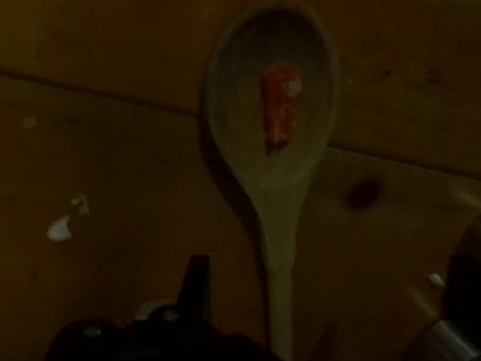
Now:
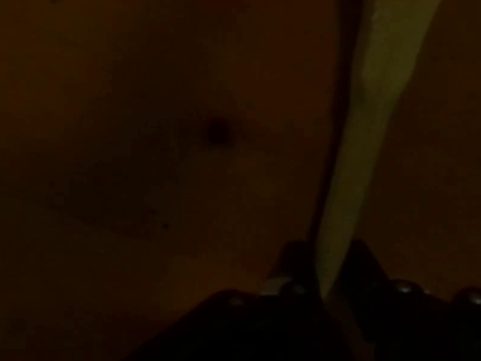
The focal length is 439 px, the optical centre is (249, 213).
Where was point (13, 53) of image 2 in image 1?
[19, 321]
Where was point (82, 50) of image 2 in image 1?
[62, 306]
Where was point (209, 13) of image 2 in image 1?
[135, 265]
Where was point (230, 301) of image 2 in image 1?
on the gripper
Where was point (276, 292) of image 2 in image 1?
on the gripper
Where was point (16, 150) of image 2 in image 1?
out of view
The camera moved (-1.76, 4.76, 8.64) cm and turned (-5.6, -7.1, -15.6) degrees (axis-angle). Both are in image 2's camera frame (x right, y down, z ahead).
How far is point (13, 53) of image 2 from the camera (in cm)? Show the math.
In image 1: (19, 321)
Lens distortion: small
Corrected for the turn = (19, 321) rotated by (5.6, 7.1, 15.6) degrees = (73, 218)
Parallax in y = 218 - 53 = 165 px
Pixels from centre = 218 - 213 = 5 px
Depth = (focal length * move down - pixels from centre * move ahead) / parallax = (439 * 4.76 - 5 * 8.64) / 165 = (2089.64 - 43.2) / 165 = 2046.44 / 165 = 12.4 cm
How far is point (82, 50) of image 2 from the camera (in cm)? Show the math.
In image 1: (62, 306)
Lens distortion: small
Corrected for the turn = (62, 306) rotated by (5.6, 7.1, 15.6) degrees = (113, 216)
Parallax in y = 216 - 50 = 166 px
Pixels from centre = 216 - 213 = 3 px
Depth = (focal length * move down - pixels from centre * move ahead) / parallax = (439 * 4.76 - 3 * 8.64) / 166 = (2089.64 - 25.92) / 166 = 2063.72 / 166 = 12.4 cm
